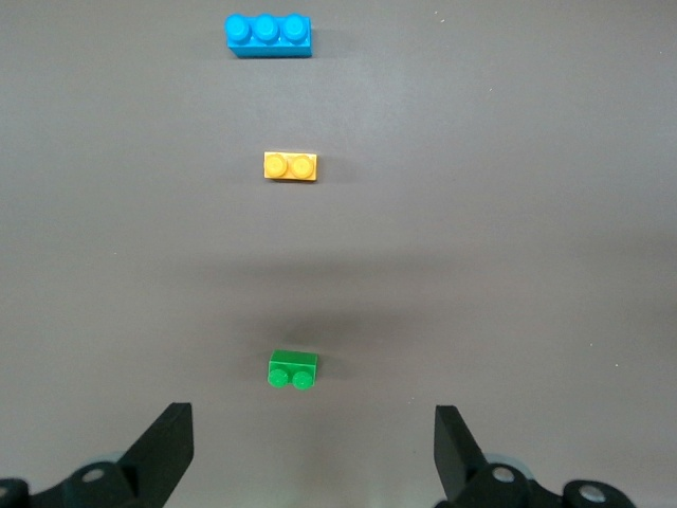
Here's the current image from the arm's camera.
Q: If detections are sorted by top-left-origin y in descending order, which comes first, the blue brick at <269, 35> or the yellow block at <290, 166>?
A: the yellow block
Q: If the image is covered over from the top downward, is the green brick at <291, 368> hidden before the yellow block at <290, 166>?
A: no
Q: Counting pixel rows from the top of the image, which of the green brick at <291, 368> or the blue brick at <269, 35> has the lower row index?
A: the blue brick
